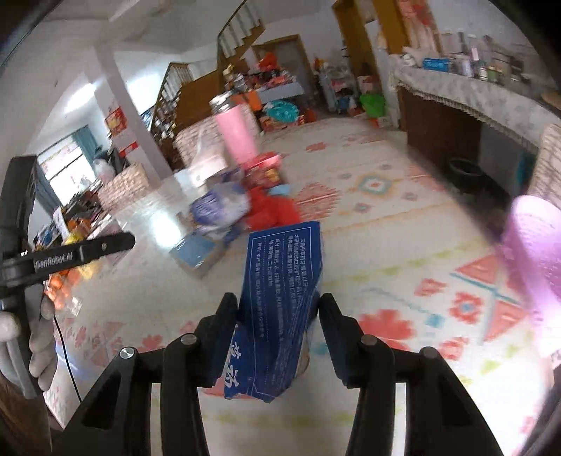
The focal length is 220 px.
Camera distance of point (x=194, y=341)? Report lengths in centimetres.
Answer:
Approximately 7.1 centimetres.
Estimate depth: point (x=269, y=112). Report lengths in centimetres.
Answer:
Approximately 224.3 centimetres.
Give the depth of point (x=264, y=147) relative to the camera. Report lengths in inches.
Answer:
Approximately 21.9 inches.
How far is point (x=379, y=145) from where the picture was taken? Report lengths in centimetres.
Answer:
Approximately 36.7 centimetres.
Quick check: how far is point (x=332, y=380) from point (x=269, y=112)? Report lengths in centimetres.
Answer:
Approximately 268.0 centimetres.
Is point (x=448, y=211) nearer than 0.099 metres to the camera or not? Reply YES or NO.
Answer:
NO.
